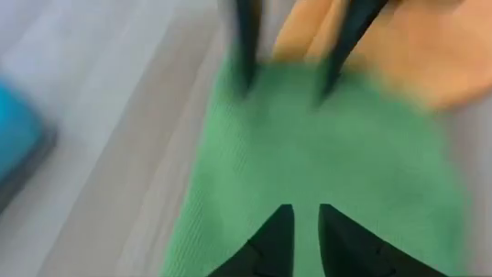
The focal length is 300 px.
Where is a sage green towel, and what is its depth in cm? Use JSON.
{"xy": [348, 151], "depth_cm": 19.8}
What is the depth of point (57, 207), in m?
0.196
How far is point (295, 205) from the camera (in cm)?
18.4
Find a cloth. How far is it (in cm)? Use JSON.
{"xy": [446, 49], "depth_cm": 22.5}
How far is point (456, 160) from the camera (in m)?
0.190
